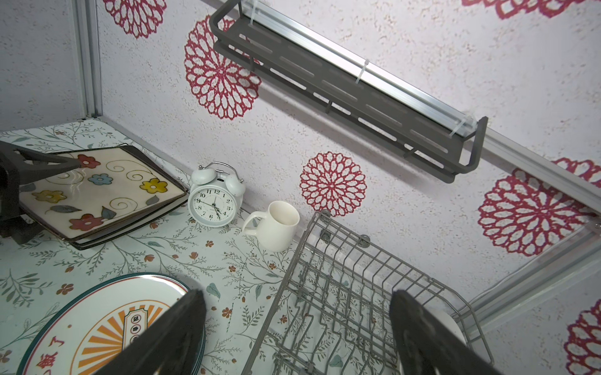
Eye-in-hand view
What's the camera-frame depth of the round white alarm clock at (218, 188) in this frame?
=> 43.5 cm.
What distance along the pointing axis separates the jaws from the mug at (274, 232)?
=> 32.3 cm.
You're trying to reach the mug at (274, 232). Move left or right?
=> Left.
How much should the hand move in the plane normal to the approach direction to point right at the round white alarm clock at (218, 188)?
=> Left by 16.9 cm, then down by 11.4 cm.
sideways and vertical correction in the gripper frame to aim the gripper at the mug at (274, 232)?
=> Left by 5.8 cm, then down by 22.0 cm.
